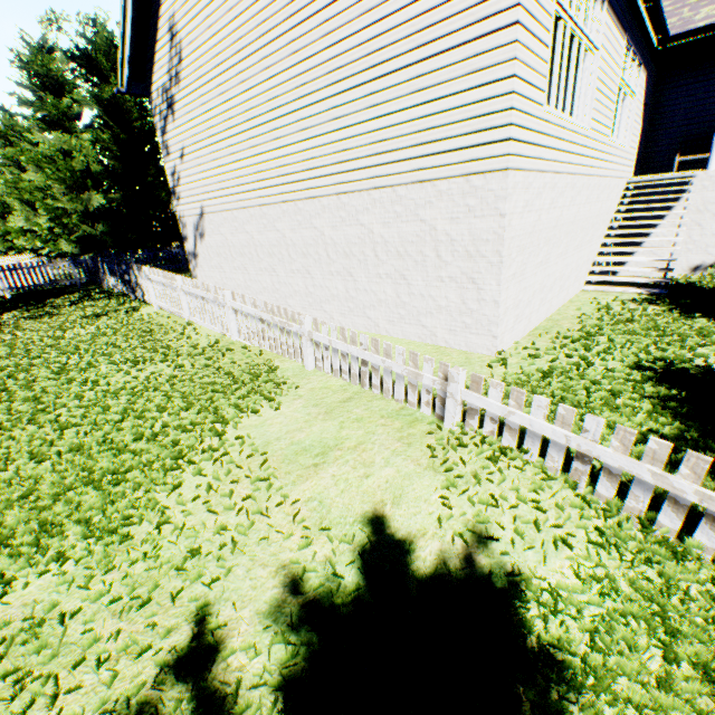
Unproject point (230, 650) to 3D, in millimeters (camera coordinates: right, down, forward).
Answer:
(-757, 1751, 2135)

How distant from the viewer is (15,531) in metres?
2.95

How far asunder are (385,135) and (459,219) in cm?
184

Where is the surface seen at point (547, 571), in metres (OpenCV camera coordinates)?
(1.41, 1.58, 2.64)

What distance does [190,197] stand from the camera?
1028 centimetres

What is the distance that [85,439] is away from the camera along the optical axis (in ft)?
14.0

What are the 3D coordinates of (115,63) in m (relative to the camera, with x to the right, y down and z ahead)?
(-12.56, -15.29, 18.56)

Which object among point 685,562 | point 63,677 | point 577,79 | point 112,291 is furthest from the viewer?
point 112,291

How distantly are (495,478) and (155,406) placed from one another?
4.29 meters

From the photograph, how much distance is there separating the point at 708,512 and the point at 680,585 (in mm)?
555

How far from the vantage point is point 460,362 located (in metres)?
5.52

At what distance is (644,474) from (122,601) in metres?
3.80

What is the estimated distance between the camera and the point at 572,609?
96.1 inches

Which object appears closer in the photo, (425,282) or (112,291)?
(425,282)

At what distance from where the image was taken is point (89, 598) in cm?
245

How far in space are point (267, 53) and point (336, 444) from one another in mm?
7376

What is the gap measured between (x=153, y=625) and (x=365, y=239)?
19.6ft

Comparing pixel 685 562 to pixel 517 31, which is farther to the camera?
pixel 517 31

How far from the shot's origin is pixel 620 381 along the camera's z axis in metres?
4.55

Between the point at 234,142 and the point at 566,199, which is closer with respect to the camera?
the point at 566,199

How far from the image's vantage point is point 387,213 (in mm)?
6102

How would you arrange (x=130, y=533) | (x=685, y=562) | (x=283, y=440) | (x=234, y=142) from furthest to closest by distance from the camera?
(x=234, y=142), (x=283, y=440), (x=130, y=533), (x=685, y=562)

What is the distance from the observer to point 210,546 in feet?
9.35
